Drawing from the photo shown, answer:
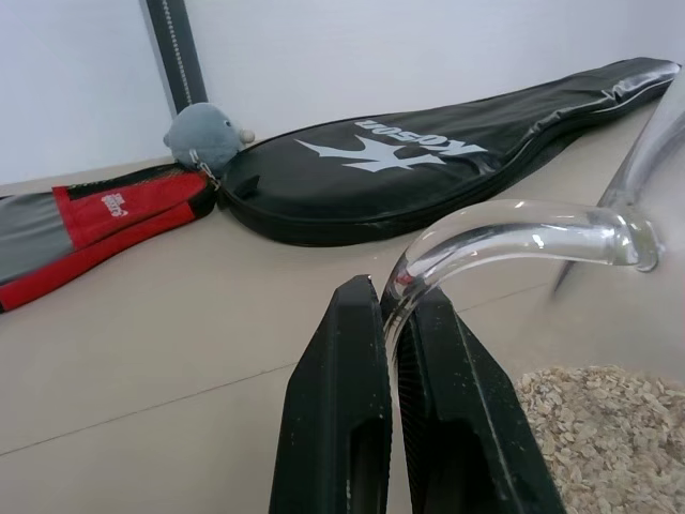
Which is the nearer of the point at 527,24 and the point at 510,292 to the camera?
the point at 510,292

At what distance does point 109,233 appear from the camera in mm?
319

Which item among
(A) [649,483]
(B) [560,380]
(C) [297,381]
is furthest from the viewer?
(B) [560,380]

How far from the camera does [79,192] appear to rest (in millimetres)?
373

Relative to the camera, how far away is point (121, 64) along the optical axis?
0.616 meters

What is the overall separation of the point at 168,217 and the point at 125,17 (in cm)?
43.6

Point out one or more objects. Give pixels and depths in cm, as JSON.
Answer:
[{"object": "oatmeal", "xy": [600, 423], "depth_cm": 16.2}]

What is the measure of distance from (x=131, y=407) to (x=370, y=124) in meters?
0.363

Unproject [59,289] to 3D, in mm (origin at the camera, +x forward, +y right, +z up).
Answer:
(288, -195, -21)

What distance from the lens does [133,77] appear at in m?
0.629

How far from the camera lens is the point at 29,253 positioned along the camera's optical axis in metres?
0.300

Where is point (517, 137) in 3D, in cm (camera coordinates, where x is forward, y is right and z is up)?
(37.4, 15.3, 10.7)

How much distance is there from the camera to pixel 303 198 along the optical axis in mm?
315

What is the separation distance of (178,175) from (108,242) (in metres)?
0.098

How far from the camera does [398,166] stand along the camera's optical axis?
0.350 m

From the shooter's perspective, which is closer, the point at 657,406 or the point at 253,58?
the point at 657,406

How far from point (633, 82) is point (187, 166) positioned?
0.517m

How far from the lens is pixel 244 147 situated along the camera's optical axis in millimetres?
425
